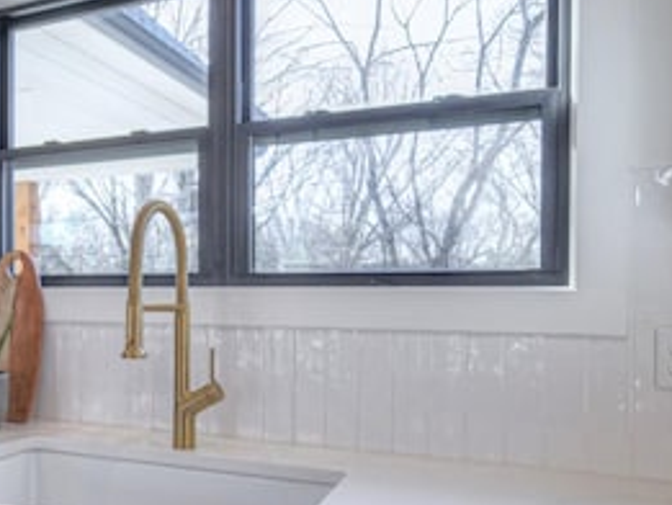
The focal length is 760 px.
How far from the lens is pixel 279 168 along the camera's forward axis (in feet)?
6.24

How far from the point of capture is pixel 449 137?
5.93ft

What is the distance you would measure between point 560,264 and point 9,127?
1511mm

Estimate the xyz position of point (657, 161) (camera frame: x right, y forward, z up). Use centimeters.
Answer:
(56, 161, 16)

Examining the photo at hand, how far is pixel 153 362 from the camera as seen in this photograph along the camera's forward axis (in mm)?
1856

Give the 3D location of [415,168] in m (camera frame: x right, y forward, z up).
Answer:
(0.16, 1.82, 0.18)

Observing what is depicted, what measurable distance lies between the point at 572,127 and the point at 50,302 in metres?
1.29

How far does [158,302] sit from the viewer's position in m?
1.88

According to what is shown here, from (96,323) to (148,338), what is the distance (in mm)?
169

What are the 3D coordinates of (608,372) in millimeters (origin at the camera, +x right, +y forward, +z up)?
(494, 1610, -234)

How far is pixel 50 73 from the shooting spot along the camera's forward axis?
2.13 meters

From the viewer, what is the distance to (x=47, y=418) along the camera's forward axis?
6.29ft

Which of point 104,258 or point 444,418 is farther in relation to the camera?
point 104,258

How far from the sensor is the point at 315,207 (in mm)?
1871

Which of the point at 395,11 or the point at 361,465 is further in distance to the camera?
the point at 395,11

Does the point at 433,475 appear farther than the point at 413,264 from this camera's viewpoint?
No

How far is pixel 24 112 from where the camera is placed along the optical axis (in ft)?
7.01

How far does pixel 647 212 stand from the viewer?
161 centimetres

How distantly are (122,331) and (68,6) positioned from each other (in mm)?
946

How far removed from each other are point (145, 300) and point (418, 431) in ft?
2.46

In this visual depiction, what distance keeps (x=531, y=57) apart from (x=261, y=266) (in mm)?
728
